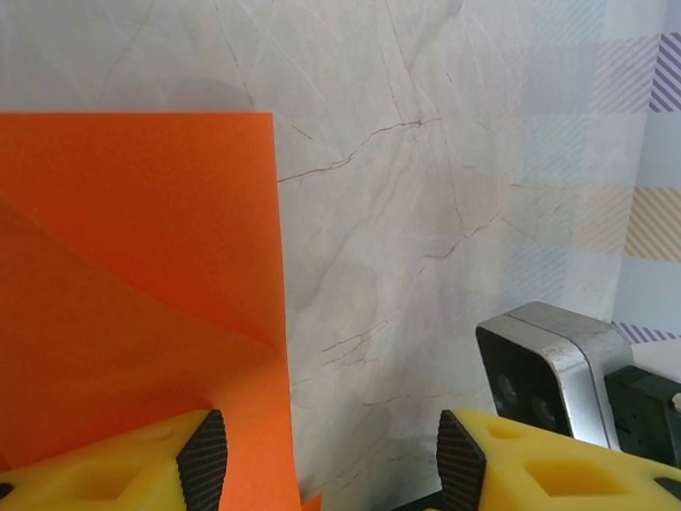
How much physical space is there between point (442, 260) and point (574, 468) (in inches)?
4.19

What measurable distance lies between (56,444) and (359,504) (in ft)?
0.36

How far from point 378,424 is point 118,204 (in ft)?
0.38

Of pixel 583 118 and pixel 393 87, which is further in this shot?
pixel 583 118

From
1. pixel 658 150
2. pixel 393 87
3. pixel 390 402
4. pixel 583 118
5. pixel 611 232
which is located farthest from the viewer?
pixel 658 150

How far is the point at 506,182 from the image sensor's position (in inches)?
8.25

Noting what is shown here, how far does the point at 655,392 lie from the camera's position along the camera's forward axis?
4.16 inches

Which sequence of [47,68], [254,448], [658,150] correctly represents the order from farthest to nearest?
[658,150]
[254,448]
[47,68]

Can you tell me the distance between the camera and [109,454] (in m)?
0.07

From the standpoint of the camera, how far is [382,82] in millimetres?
126

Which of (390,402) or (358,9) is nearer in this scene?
(358,9)

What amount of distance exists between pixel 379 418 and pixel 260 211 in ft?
0.30

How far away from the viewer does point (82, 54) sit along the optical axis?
6.7 centimetres

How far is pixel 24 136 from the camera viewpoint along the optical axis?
0.204ft

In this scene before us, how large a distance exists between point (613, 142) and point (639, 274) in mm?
270

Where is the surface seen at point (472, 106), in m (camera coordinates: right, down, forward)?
(0.049, -0.055, 0.170)

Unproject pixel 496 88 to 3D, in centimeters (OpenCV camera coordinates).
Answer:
(6.2, -6.6, 18.5)

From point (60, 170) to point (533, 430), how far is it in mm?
85

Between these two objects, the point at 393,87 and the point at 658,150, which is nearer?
the point at 393,87

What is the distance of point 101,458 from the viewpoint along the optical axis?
0.07 m

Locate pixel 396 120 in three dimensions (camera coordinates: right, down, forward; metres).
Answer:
(0.016, -0.039, 0.134)

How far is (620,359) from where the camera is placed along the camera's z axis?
116mm

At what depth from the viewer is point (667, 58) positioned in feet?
1.75
